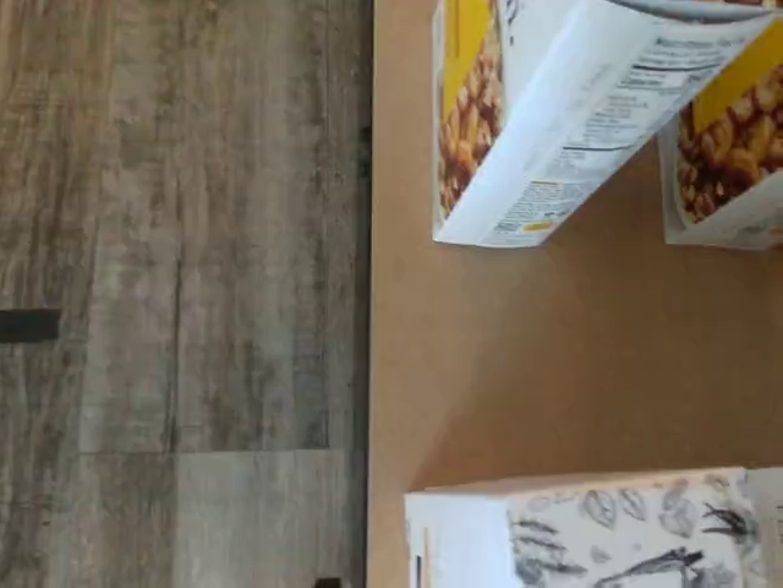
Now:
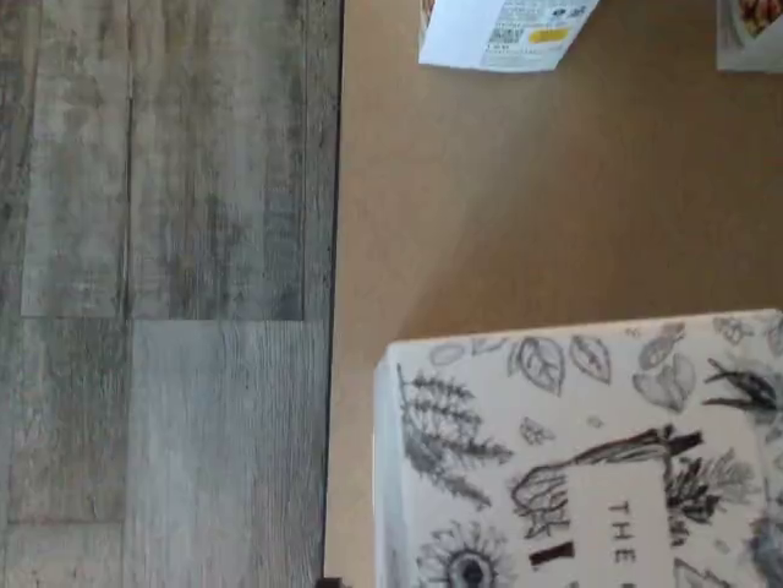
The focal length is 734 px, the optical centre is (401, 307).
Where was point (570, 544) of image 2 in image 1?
out of view
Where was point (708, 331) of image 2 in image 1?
[702, 483]
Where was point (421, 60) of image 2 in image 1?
[436, 239]
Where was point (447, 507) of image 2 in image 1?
out of view
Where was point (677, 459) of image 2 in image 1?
[689, 569]
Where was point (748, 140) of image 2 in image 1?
[693, 299]
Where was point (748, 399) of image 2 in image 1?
[730, 528]
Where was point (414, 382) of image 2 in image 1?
[519, 523]
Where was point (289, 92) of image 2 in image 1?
[313, 253]
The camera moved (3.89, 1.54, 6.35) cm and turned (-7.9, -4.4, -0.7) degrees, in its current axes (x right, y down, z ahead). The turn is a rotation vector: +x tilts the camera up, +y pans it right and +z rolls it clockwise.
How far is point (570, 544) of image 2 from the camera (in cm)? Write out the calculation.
Same point in image 1: out of view, so can't triangulate
Depth by eye ≈ 11.0 cm
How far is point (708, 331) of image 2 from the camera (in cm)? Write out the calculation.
Same point in image 1: (702, 483)
Lens distortion: small
Corrected for the turn = (702, 483) rotated by (7.9, 4.4, 0.7) degrees = (760, 387)
Disparity in y = 387 − 331 = 56 px
Pixels from centre = 387 − 307 = 80 px
Depth = (focal length × move down − pixels from centre × move ahead) / disparity = (734 × 1.54 − 80 × 6.35) / 56 = (1130.36 − 508) / 56 = 622.36 / 56 = 11.1 cm
